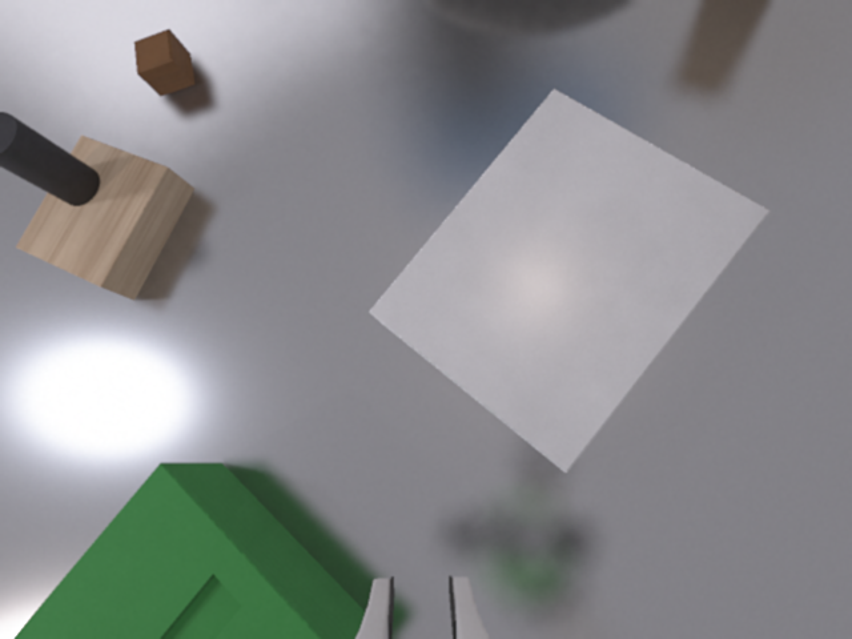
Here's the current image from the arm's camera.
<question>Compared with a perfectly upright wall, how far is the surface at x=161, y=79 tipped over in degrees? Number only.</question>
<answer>0</answer>
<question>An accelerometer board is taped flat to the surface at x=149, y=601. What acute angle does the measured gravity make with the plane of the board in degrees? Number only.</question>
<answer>90</answer>
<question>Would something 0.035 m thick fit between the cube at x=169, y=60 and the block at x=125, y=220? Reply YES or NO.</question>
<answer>YES</answer>
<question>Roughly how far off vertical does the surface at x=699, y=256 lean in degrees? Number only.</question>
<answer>90</answer>
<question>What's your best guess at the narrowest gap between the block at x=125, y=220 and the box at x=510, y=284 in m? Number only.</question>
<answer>0.150</answer>
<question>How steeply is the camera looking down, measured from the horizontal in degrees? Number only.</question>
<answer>72</answer>
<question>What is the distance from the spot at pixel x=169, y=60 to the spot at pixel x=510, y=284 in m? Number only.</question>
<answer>0.255</answer>
